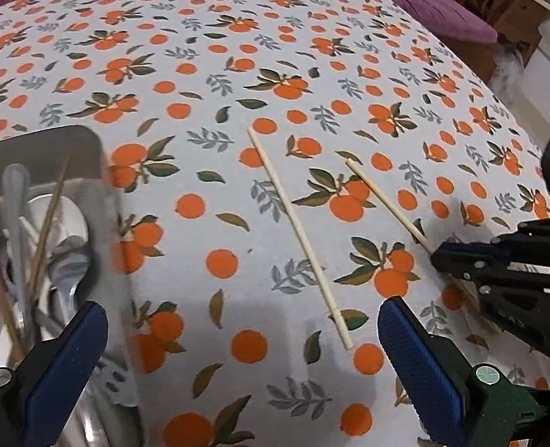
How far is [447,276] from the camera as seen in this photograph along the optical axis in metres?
0.254

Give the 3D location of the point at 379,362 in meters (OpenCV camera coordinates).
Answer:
(0.069, 0.090, 0.210)

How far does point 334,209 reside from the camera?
267mm

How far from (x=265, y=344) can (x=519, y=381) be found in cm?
21.2

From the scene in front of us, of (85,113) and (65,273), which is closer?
(65,273)

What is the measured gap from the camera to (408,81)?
0.395m

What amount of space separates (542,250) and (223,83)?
0.314 meters

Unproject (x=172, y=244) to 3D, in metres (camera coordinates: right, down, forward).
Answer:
(-0.068, 0.015, 0.228)

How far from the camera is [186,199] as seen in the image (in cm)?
24.8

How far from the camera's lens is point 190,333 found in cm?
20.0

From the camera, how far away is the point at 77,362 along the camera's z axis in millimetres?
85

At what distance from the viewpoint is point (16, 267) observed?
0.169 m

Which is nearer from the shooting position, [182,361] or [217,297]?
[182,361]

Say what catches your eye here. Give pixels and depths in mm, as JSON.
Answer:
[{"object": "held chopstick", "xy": [388, 205], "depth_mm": 279}]

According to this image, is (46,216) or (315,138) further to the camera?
(315,138)

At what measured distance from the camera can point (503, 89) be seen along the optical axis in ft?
4.626

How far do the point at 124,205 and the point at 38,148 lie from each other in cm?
7.5

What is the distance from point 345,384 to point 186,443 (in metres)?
0.100
